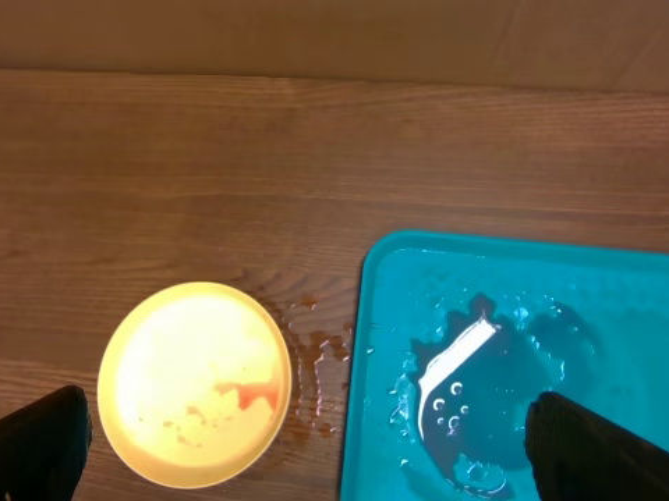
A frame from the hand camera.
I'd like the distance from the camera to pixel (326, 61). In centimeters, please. Its depth is about 53.8 cm.
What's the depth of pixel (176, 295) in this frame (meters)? Around 0.438 m.
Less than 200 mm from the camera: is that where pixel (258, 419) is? Nope.
